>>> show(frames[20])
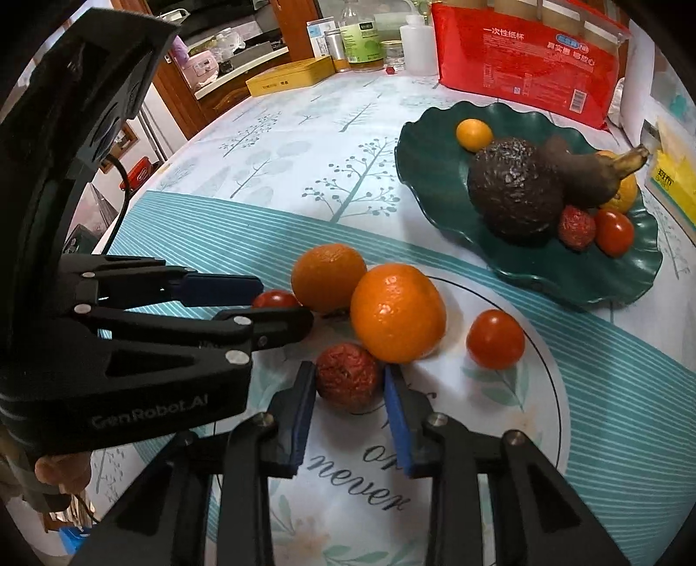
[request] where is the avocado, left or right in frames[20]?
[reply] right
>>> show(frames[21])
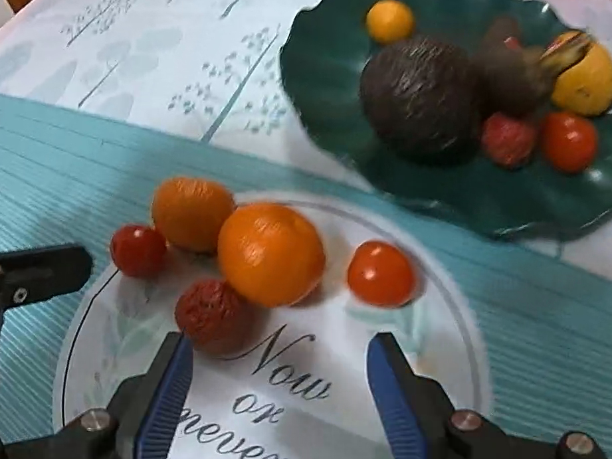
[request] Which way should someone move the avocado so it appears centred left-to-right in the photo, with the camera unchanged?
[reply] left
